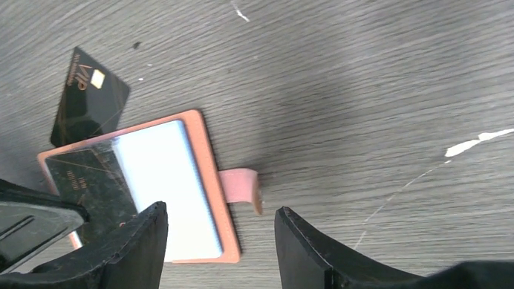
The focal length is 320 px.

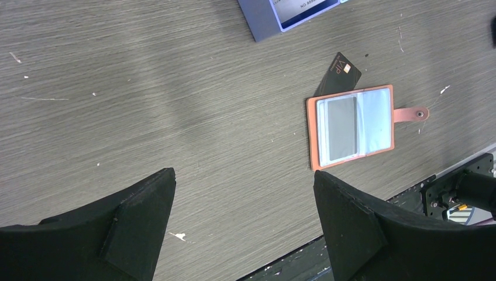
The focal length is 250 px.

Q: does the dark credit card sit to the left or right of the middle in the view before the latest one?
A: Left.
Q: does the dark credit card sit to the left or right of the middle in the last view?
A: Right.
